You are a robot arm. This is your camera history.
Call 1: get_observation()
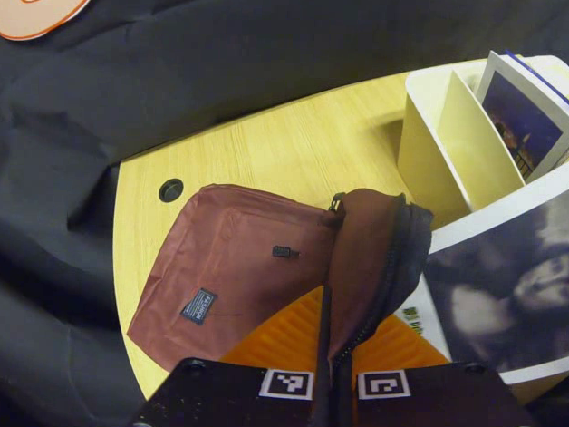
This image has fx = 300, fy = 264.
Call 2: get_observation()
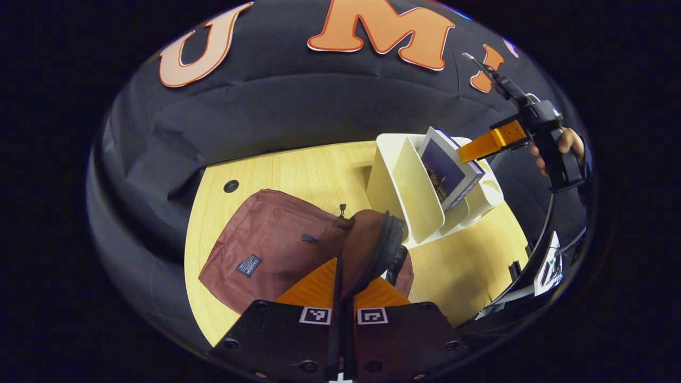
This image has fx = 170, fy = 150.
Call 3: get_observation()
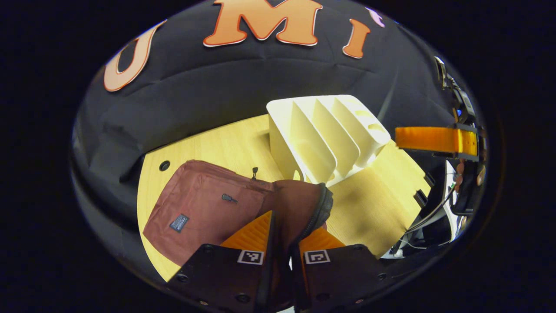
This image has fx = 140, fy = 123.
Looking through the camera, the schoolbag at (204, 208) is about 27.3 centimetres away.
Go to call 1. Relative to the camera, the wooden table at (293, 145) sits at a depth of 51.5 centimetres.
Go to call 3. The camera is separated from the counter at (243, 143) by 48.8 centimetres.
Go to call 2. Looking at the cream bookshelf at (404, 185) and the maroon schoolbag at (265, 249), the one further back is the cream bookshelf.
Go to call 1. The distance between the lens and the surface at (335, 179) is 46.4 centimetres.
